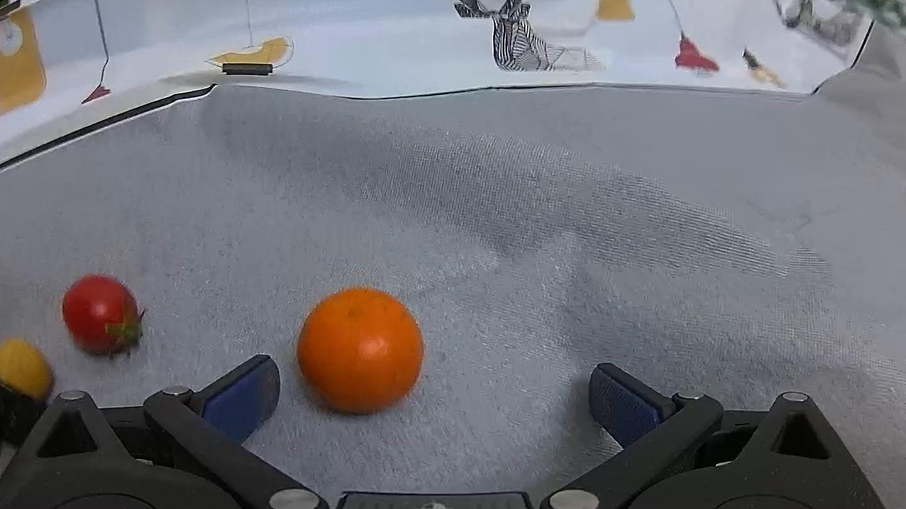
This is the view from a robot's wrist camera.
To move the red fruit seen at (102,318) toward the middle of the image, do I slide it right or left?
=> right
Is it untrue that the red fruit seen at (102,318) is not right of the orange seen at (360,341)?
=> no
